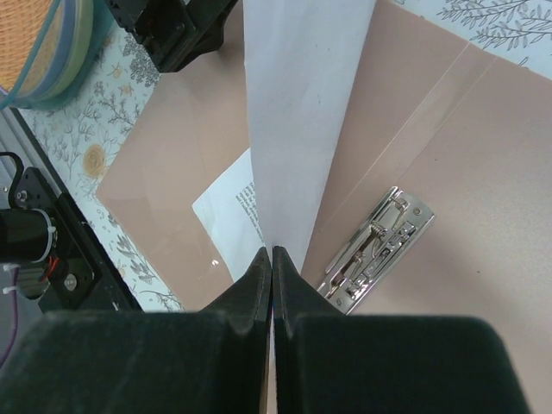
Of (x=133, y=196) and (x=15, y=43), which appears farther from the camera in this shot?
(x=15, y=43)

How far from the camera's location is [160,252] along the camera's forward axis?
0.337 meters

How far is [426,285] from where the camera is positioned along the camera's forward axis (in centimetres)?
22.9

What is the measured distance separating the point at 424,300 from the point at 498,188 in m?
0.087

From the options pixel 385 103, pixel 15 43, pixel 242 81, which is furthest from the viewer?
pixel 15 43

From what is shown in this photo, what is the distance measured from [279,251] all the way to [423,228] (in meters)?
0.139

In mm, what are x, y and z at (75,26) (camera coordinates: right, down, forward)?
(-211, -194, 352)

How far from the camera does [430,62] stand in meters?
0.235

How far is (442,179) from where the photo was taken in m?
0.227

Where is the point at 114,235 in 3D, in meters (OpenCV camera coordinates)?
(-0.177, 0.027, 0.369)

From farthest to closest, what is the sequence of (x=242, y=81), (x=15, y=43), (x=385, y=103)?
1. (x=15, y=43)
2. (x=242, y=81)
3. (x=385, y=103)

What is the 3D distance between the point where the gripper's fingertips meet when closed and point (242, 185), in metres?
0.158

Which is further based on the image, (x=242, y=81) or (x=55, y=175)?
(x=55, y=175)

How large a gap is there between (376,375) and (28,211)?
467mm

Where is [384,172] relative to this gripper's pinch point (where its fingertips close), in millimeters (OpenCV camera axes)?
(79, -46, 95)

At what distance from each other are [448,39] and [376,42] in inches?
1.92

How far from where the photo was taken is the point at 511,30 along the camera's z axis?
21.5 centimetres

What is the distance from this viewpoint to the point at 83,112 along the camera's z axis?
40.6 centimetres

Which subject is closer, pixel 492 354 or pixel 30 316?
pixel 492 354

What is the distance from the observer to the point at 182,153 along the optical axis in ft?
1.090

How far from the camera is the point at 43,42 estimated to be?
0.350 meters

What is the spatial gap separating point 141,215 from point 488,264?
1.015 feet

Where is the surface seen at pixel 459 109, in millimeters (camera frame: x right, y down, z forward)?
(123, -68, 225)

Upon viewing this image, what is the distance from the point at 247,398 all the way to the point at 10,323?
1.763 feet

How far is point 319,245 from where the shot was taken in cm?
26.4

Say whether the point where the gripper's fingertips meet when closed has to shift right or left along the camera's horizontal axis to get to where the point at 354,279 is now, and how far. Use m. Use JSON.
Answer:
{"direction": "right", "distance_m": 0.059}

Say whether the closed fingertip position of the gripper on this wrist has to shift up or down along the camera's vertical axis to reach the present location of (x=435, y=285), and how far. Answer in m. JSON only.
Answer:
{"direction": "down", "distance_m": 0.031}
